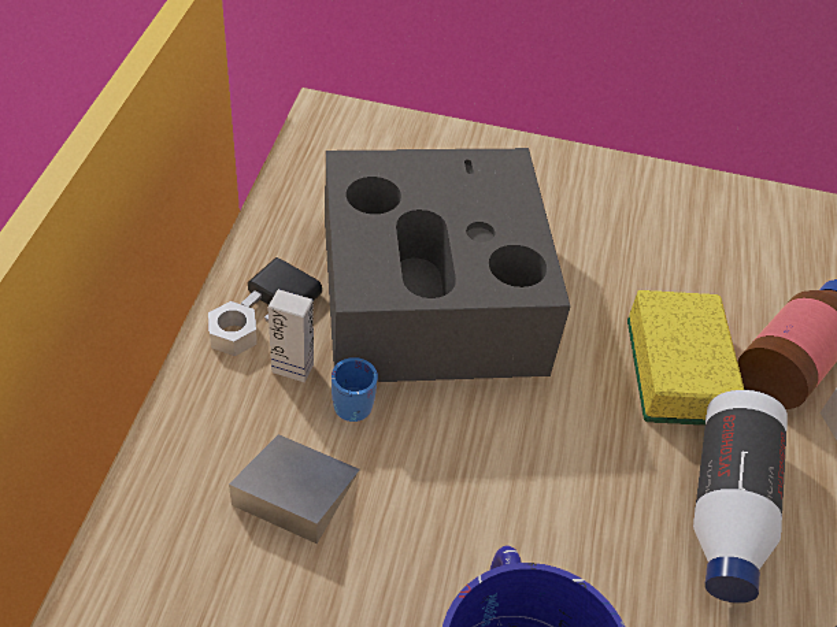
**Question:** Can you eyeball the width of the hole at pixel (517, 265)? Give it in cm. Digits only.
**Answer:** 3.9

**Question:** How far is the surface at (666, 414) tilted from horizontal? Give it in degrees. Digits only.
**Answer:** 89

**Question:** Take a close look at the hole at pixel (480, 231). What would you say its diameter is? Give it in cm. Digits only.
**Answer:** 2.0

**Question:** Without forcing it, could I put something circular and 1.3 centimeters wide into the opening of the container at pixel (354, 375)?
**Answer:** Yes.

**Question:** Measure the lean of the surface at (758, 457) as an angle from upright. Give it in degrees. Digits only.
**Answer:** 84

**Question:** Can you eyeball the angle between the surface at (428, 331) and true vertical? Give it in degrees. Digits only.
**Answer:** 0

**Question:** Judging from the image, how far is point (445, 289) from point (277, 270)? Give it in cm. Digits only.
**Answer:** 12.8

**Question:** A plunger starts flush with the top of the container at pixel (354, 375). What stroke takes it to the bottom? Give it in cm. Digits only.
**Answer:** 2.8

